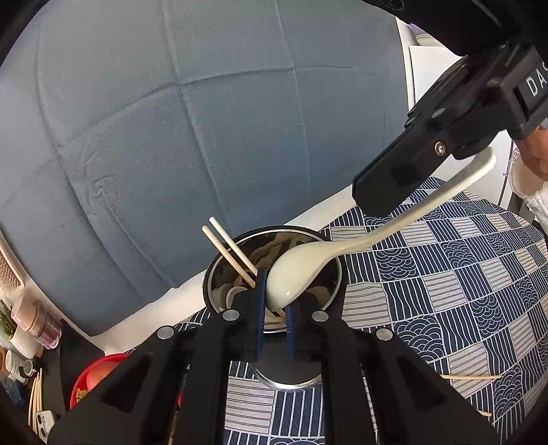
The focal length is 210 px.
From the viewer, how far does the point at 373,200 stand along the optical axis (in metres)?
0.07

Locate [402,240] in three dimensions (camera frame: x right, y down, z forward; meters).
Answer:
(0.250, 0.033, 0.351)

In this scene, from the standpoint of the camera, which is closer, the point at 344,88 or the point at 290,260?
the point at 290,260

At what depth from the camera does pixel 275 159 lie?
362 mm

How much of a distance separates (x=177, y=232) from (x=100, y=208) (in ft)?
0.43

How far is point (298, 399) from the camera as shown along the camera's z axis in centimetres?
17.7

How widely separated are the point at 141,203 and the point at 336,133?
1.339ft

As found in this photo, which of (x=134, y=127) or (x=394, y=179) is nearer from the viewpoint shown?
(x=394, y=179)

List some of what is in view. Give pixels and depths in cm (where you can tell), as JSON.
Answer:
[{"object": "grey padded wall", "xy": [171, 120], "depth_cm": 23.5}, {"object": "cream ceramic spoon", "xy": [301, 270], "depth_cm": 9.4}, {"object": "blue patterned tablecloth", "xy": [462, 291]}]

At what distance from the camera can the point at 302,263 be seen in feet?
0.31

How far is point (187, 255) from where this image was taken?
1.108ft

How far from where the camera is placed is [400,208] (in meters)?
0.43

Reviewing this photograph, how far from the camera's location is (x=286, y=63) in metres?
0.29

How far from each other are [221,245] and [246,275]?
31 millimetres

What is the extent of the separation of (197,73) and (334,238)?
14.33 inches

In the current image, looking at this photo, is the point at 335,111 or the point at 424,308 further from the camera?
the point at 335,111

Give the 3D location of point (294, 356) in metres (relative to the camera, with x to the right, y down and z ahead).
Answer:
(0.008, 0.052, 0.070)

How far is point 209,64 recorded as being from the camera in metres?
0.23
